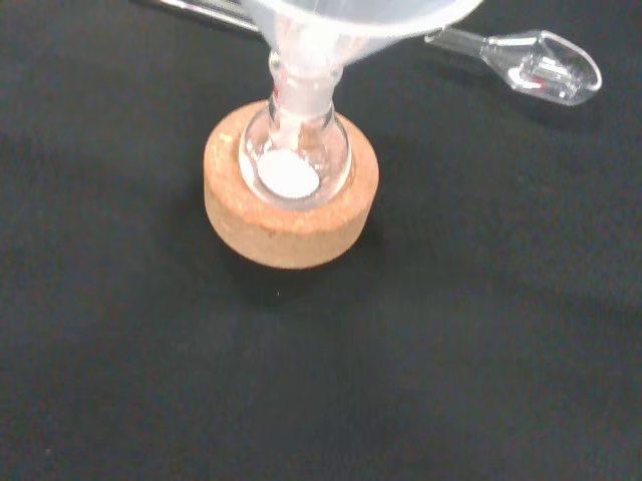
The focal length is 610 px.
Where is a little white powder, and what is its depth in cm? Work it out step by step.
Pixel: (289, 175)
Opposite edges: (265, 153), (307, 195)
Size in the image = sqrt((307 - 265)^2 + (195 - 153)^2) = 59 px
Physical size ≈ 2.5 cm
Distance = focal length * physical size / size in the image = 610 * 2.5 / 59 = 25.8 cm
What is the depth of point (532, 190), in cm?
32.8
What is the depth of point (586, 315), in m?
0.29
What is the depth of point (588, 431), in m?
0.26
